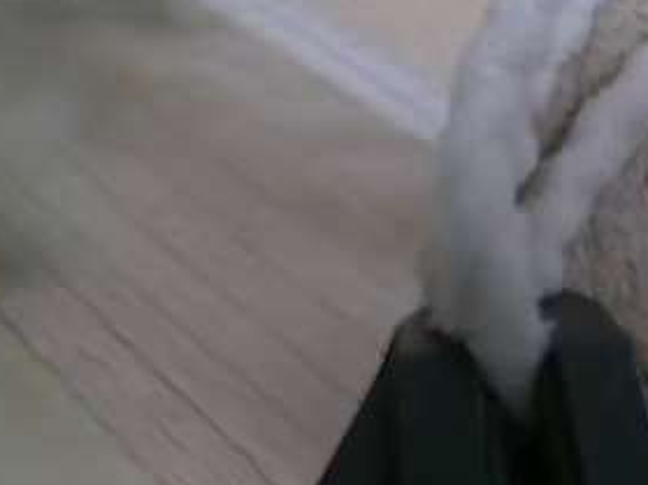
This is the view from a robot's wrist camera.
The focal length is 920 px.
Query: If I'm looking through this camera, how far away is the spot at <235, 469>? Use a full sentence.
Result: The spot at <235, 469> sits 16.8 centimeters from the camera.
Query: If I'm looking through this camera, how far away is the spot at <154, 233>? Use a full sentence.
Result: The spot at <154, 233> sits 19.9 centimeters from the camera.
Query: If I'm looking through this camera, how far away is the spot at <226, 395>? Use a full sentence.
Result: The spot at <226, 395> sits 17.6 centimeters from the camera.
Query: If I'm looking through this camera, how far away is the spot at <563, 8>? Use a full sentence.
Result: The spot at <563, 8> sits 8.6 centimeters from the camera.
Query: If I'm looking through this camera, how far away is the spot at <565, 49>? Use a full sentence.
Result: The spot at <565, 49> sits 8.5 centimeters from the camera.
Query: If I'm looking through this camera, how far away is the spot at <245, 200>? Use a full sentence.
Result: The spot at <245, 200> sits 20.1 centimeters from the camera.
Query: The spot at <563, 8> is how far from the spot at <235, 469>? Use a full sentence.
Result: Measured point to point, the spot at <235, 469> and the spot at <563, 8> are 11.0 centimeters apart.
